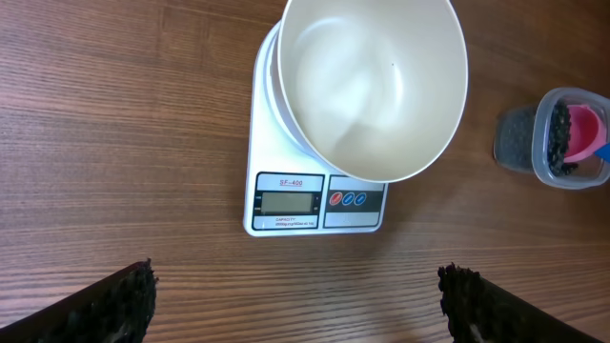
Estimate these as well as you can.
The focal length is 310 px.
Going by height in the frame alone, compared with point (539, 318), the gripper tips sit higher.
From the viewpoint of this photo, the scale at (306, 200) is 0.30 m away.
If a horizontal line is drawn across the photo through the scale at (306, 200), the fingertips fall below it.
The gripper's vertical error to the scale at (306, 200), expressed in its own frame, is 0.08 m down.
